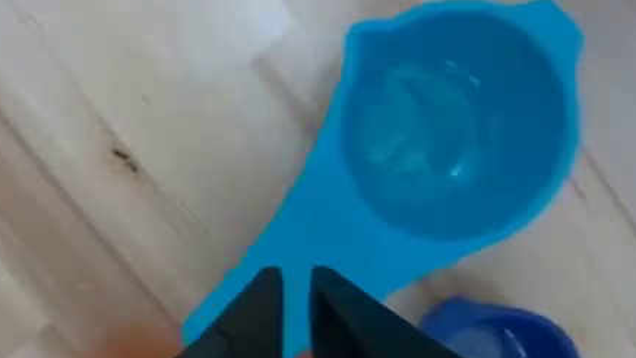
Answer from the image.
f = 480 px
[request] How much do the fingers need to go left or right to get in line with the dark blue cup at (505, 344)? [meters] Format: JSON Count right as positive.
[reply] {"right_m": 0.073}
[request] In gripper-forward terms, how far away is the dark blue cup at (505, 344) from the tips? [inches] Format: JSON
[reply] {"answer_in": 1.4}
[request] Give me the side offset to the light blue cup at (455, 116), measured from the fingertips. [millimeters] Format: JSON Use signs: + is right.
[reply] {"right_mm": 53}
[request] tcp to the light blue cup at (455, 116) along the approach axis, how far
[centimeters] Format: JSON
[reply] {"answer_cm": 5.2}
